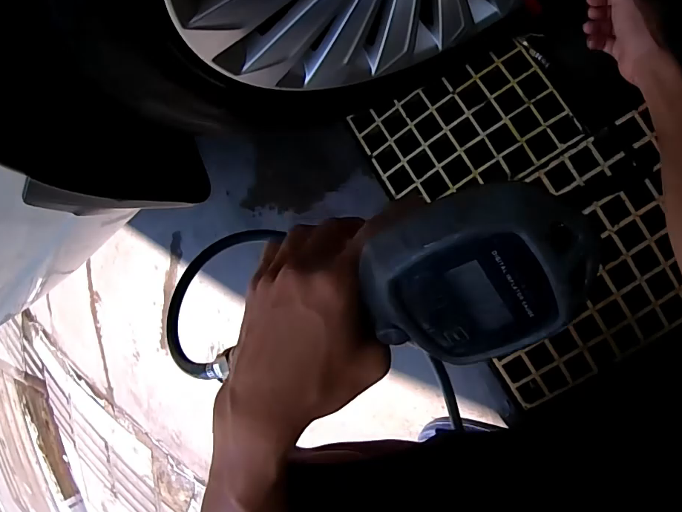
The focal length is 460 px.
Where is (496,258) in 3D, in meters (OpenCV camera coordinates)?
(0.072, 0.001, 0.204)

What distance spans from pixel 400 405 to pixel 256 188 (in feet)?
1.41

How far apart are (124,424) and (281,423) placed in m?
1.32

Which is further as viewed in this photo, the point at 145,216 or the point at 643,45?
the point at 145,216

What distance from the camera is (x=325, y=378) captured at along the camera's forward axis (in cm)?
24.6

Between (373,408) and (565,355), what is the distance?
0.32m

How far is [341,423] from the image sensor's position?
73.2 centimetres

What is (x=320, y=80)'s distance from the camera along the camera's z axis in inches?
17.72

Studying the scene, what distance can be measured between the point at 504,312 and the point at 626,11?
333 millimetres

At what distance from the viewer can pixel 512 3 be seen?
1.433ft

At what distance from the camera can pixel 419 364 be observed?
0.66 meters

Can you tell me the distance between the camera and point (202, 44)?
0.32 metres

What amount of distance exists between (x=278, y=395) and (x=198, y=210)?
0.69 m

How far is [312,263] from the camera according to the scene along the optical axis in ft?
0.85

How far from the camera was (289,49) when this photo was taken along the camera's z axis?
0.38m

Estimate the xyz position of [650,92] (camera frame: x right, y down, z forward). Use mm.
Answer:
(272, -160, 329)

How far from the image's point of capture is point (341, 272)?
25.2cm

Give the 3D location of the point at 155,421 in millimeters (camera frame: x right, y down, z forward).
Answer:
(-564, 444, 1176)

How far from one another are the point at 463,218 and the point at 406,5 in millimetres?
302
